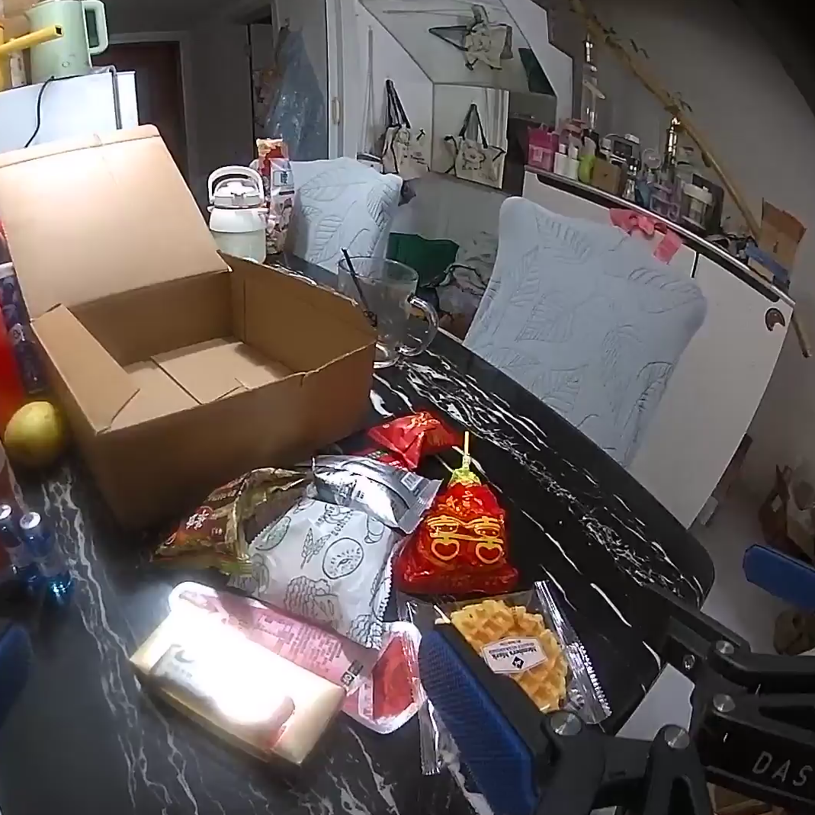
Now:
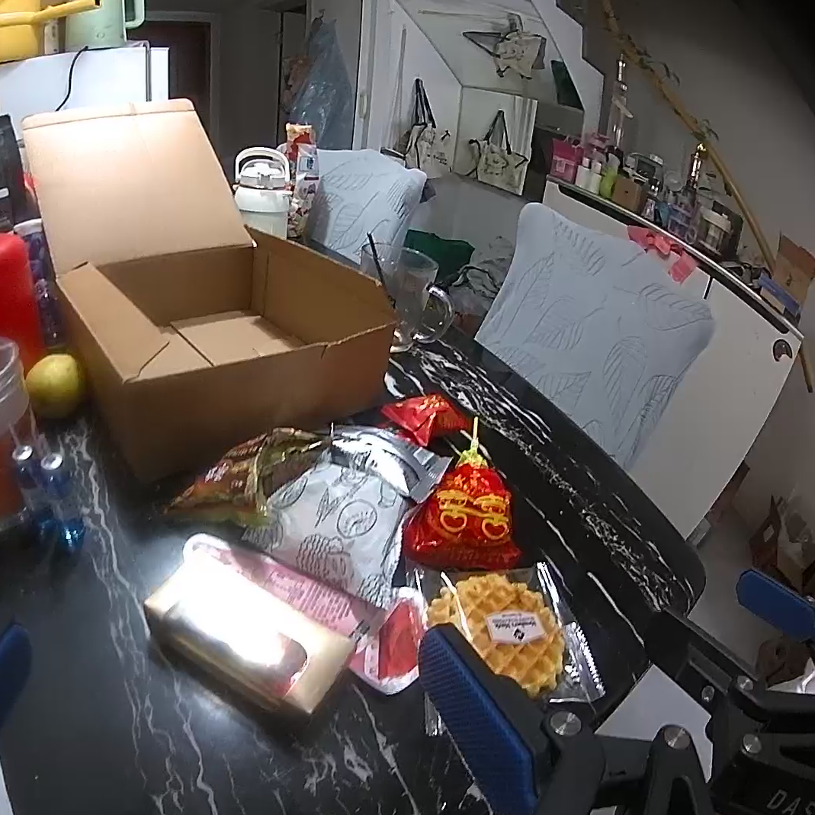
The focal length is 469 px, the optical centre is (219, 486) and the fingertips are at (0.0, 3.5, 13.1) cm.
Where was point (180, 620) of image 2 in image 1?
[166, 675]
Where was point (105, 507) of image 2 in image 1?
[91, 558]
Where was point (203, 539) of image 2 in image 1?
[190, 587]
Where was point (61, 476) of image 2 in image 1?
[41, 533]
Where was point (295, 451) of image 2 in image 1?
[277, 490]
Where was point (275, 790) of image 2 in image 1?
out of view
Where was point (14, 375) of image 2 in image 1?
out of view
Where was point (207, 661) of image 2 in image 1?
[197, 714]
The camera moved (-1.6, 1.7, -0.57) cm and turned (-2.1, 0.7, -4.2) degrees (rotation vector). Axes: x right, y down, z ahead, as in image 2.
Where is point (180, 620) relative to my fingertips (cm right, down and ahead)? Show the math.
Same point in image 1: (166, 675)
Lens distortion: too large to triangulate
Depth by eye ≈ 22.2 cm
Right of the camera ≈ -1.9 cm
Down from the camera ≈ 6.5 cm
From the fingertips = (right, down, depth) - fingertips = (-1.9, 6.5, 22.2) - (0.0, 3.5, 13.1) = (-1.9, 3.0, 9.1) cm
If I closed now, would that point be between the fingertips? no
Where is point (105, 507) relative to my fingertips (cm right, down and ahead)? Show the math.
Same point in image 1: (91, 558)
Lens distortion: too large to triangulate
Depth by eye ≈ 32.3 cm
Right of the camera ≈ -8.0 cm
Down from the camera ≈ 1.5 cm
From the fingertips = (right, down, depth) - fingertips = (-8.0, 1.5, 32.3) - (0.0, 3.5, 13.1) = (-8.0, -2.0, 19.2) cm
If I closed now, would that point be between the fingertips? no
